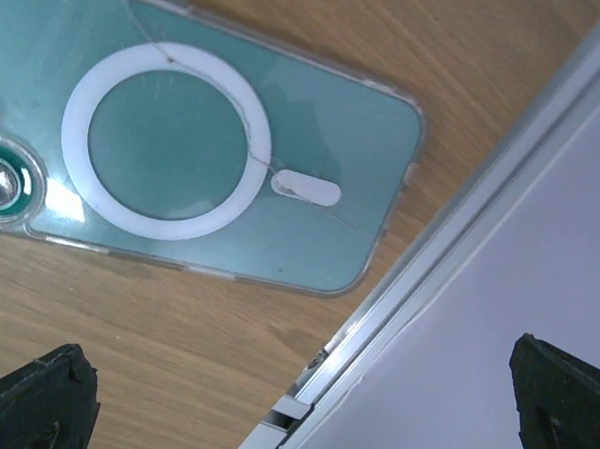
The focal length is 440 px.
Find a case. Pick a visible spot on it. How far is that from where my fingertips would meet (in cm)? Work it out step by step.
Where the fingertips would meet: pixel (303, 366), depth ≈ 9.6 cm
Case: pixel (162, 134), depth ≈ 12.6 cm
Ahead = object depth − fingertip depth = 12.6 − 9.6 = 3.0 cm
Right of the fingertips ≈ -4.0 cm
Down from the fingertips ≈ -5.6 cm
Straight-line distance = √(ahead² + right² + down²) = √(3.0² + (-4.0)² + (-5.6)²) = 7.5 cm
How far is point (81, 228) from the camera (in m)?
0.13
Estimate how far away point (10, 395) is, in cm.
7.0
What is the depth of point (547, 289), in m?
0.17
